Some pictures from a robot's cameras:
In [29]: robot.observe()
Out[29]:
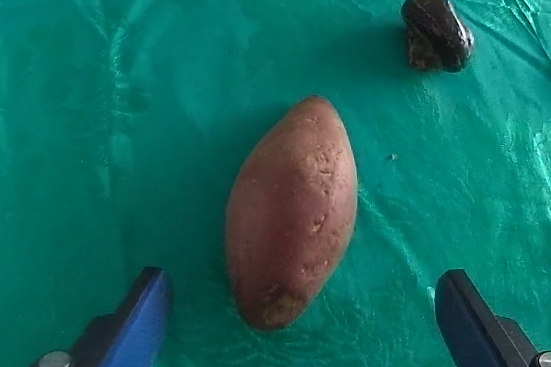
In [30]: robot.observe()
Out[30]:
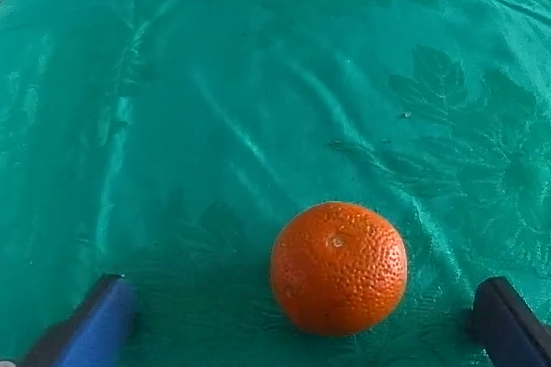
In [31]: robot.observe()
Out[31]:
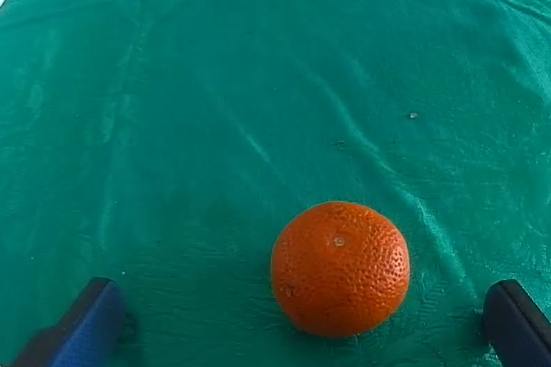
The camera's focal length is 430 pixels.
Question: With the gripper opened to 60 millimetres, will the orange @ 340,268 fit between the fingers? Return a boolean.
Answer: True

